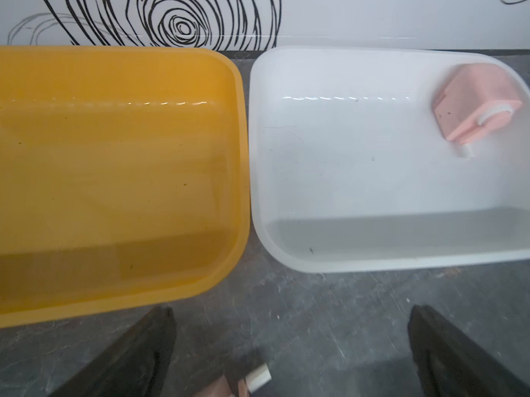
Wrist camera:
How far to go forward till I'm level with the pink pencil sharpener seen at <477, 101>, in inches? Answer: 9.6 in
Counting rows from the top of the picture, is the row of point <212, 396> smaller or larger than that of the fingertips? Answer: larger
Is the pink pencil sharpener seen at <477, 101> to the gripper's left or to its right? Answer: right
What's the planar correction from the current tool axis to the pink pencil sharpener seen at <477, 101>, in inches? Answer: right by 8.8 in and up by 0.9 in
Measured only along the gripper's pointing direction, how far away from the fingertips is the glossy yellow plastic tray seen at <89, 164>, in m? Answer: 0.199 m
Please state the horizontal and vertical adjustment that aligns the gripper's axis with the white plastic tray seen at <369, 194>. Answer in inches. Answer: right by 3.8 in and down by 3.0 in
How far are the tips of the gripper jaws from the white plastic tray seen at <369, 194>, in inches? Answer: 9.4 in
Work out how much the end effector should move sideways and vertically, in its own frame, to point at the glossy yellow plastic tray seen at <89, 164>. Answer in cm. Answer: left by 22.8 cm and down by 3.5 cm
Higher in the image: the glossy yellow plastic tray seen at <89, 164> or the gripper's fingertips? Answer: the glossy yellow plastic tray seen at <89, 164>
